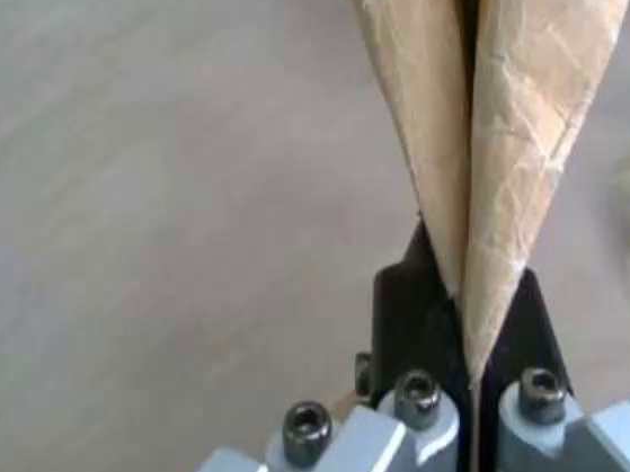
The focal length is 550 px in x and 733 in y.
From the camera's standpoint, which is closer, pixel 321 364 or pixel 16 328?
pixel 16 328

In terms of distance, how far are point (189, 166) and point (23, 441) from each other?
12.2 cm

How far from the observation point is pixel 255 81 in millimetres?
336

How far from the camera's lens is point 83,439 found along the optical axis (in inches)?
9.11

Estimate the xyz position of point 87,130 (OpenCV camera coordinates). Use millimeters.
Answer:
(-106, -37, 279)

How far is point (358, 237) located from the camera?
0.33 metres

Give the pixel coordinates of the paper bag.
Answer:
(482, 87)

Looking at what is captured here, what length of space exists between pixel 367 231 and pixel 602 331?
8.42 inches

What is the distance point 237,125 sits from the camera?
319 millimetres

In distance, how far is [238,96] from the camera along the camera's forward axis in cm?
32.6

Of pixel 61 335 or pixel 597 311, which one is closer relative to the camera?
pixel 61 335

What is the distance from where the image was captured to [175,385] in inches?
9.99

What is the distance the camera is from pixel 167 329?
261 millimetres

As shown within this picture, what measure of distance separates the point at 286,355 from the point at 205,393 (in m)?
0.04

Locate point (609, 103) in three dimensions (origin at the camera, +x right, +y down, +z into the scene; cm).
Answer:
(30.8, -10.5, 54.1)

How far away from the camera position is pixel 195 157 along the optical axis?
30.0cm

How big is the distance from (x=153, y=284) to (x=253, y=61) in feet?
0.42
